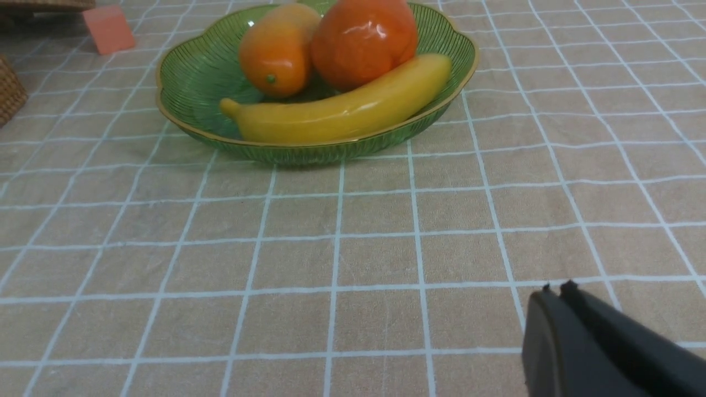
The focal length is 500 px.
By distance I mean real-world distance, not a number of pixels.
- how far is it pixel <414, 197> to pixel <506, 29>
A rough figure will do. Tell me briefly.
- Estimated: 280 mm.
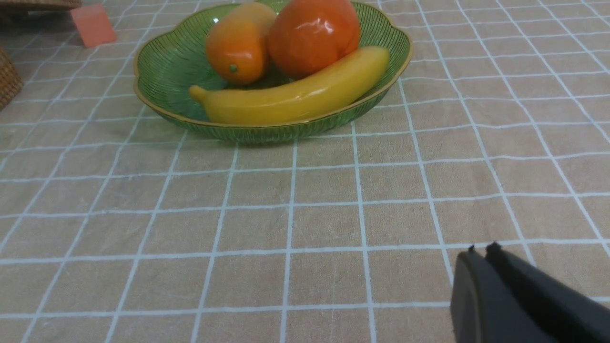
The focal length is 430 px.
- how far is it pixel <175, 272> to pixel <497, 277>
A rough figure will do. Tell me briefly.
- Estimated: 218 mm.
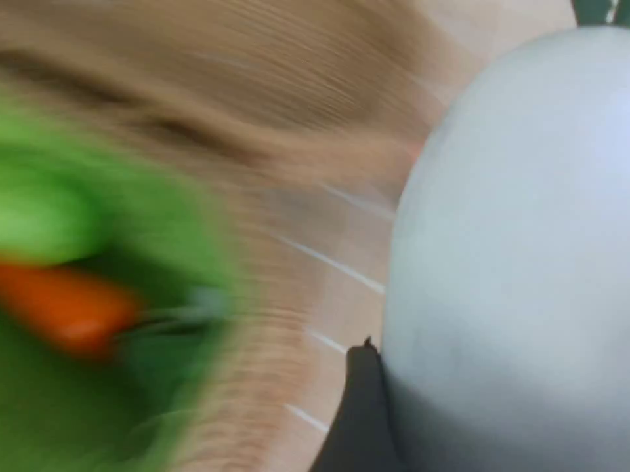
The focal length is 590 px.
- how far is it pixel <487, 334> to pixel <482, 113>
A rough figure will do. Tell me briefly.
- Estimated: 39 mm.
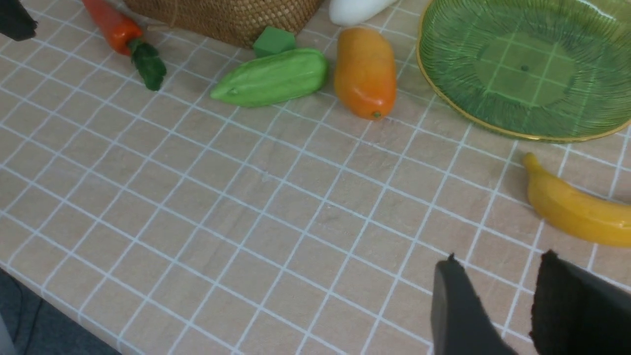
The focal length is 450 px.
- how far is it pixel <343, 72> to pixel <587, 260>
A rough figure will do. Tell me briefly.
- Estimated: 290 mm.
